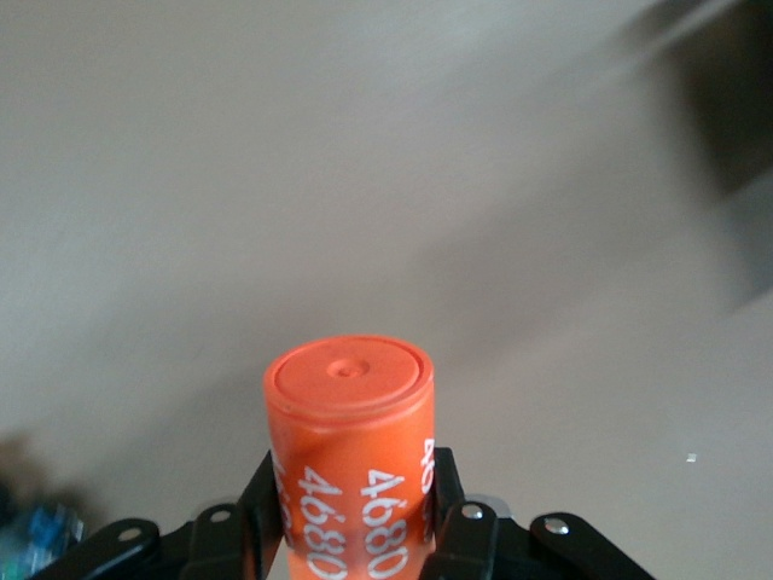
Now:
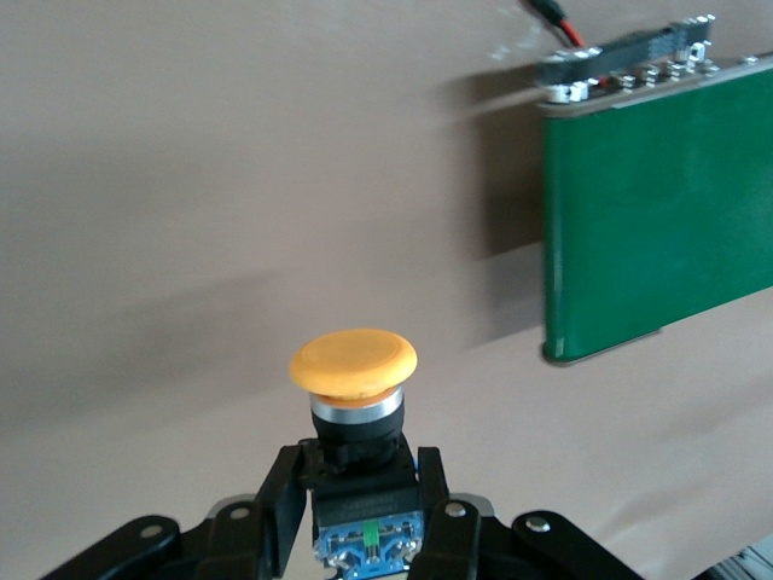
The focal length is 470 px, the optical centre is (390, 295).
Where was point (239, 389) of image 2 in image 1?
[496, 414]
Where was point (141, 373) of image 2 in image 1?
hidden
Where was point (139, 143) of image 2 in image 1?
[360, 181]
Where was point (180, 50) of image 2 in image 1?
[379, 82]
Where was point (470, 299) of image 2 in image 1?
[724, 251]
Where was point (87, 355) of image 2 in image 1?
hidden
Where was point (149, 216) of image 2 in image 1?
[380, 250]
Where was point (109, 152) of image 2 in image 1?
[337, 199]
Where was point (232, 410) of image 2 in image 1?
[493, 440]
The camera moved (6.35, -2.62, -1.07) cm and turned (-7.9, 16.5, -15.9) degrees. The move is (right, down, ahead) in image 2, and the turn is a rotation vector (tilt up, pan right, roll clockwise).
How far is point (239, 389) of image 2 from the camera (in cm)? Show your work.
In image 1: (496, 414)
Lens distortion: small
Corrected for the turn = (496, 414) rotated by (7.9, -16.5, 15.9) degrees = (333, 351)
Parallax in x = 333 − 239 = 94 px
Pixels from centre = 333 − 390 = -57 px
Depth = (focal length × move right − pixels from centre × move ahead) / parallax = (470 × 6.35 − (-57) × (-1.07)) / 94 = (2984.5 − 60.99) / 94 = 2923.51 / 94 = 31.1 cm
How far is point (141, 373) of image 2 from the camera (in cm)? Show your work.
In image 1: hidden, so can't triangulate
Depth ≈ 28.2 cm
